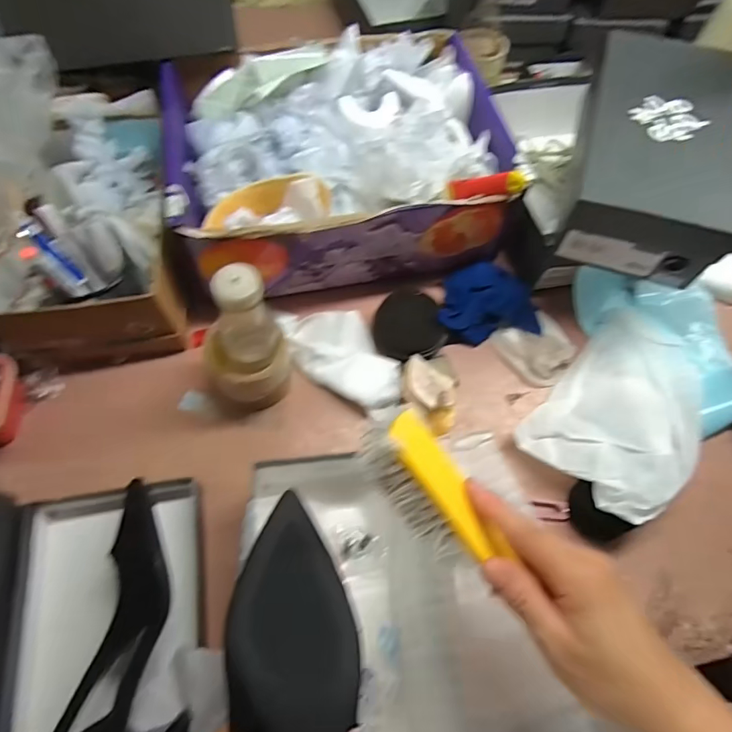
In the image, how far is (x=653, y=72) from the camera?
0.548 meters

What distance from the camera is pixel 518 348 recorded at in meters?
0.607

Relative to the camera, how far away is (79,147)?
0.598m

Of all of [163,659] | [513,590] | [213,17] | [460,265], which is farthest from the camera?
[213,17]

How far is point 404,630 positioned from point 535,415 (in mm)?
268

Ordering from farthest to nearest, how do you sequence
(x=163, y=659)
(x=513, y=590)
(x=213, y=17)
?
(x=213, y=17) > (x=163, y=659) > (x=513, y=590)

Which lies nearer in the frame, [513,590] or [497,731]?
[513,590]

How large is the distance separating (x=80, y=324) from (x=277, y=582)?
0.398 meters

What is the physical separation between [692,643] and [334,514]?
37.2 centimetres

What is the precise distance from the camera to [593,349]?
603mm

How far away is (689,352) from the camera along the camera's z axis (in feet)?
1.965

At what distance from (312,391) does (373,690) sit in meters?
0.307

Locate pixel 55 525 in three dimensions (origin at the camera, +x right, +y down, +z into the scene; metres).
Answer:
(-0.316, 0.163, 0.483)

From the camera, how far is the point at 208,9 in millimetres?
838

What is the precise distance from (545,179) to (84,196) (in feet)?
2.093

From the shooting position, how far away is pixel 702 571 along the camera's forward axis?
0.497 m

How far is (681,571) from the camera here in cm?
49.9

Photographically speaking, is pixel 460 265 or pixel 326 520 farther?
pixel 460 265

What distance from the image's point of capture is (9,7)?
1.987ft

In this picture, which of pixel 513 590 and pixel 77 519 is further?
pixel 77 519

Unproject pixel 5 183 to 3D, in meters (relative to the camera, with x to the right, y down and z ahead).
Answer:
(-0.377, -0.191, 0.495)

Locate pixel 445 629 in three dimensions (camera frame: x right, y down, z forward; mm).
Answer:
(66, 219, 393)

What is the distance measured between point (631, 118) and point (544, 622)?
52.7 centimetres
